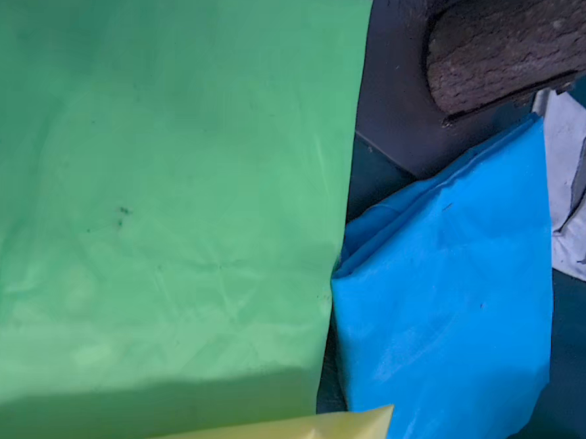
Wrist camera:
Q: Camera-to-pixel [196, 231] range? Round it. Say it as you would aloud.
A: seven inches
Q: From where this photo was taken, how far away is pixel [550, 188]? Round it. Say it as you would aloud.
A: sixteen inches
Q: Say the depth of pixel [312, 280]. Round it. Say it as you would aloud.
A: eight inches
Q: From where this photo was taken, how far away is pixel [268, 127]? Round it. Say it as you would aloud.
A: eight inches
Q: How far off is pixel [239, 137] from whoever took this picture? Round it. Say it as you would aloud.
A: eight inches
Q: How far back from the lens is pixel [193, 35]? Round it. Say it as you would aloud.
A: eight inches
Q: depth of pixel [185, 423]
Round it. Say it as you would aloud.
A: seven inches
